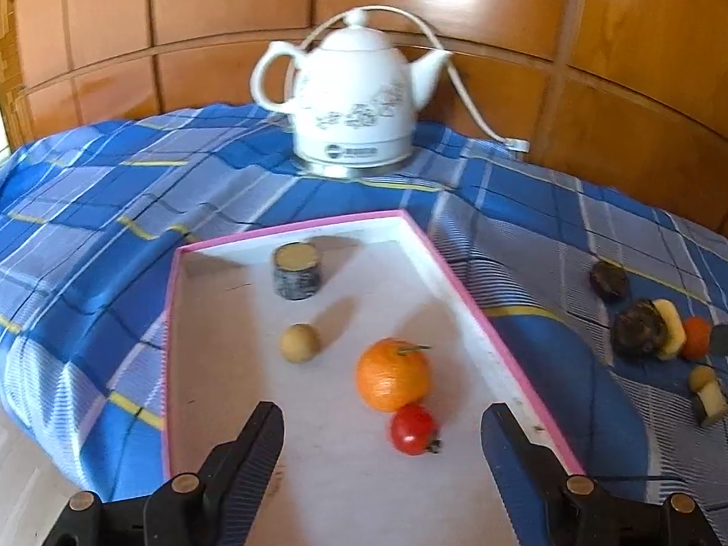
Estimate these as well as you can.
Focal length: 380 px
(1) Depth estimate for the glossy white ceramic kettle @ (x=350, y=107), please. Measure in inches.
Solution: The camera is 14.2 inches from the glossy white ceramic kettle @ (x=350, y=107).
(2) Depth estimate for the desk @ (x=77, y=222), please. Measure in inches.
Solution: The camera is 13.7 inches from the desk @ (x=77, y=222).
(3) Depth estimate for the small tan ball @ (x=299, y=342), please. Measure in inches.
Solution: The camera is 8.5 inches from the small tan ball @ (x=299, y=342).
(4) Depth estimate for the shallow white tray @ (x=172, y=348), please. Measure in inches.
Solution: The camera is 8.0 inches from the shallow white tray @ (x=172, y=348).
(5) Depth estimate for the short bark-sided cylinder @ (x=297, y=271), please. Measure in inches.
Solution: The camera is 9.9 inches from the short bark-sided cylinder @ (x=297, y=271).
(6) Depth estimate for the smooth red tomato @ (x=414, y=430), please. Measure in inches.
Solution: The camera is 7.0 inches from the smooth red tomato @ (x=414, y=430).
